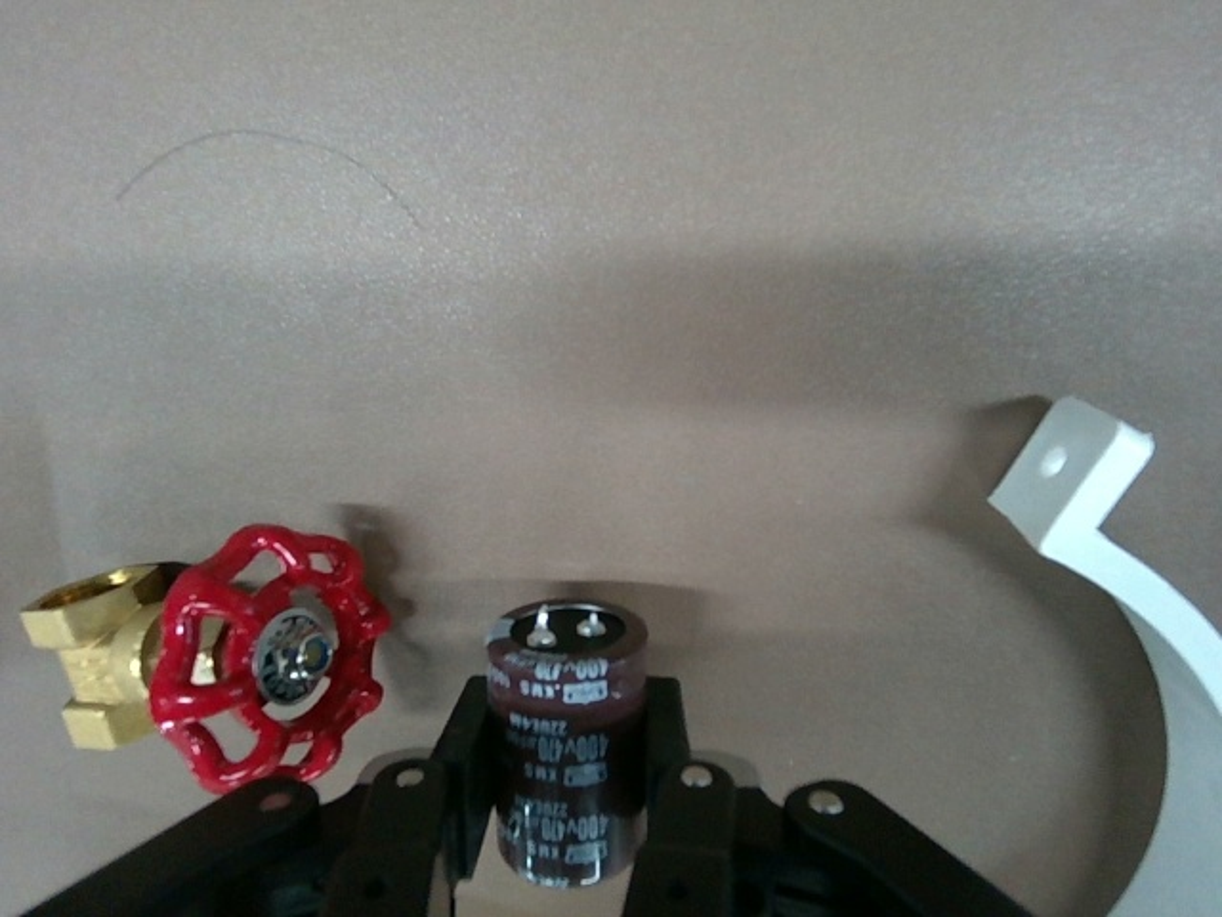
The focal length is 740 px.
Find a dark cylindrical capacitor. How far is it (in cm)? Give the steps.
Location: (564, 765)
Edges: (503, 744), (644, 744)
Apparent size = 644 - 503 = 141 px
True size ~ 2.6 cm
Depth = focal length * true size / apparent size = 740 * 2.6 / 141 = 13.6 cm
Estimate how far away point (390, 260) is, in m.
0.15
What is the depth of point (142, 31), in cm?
14.5
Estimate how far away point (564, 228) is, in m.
0.15
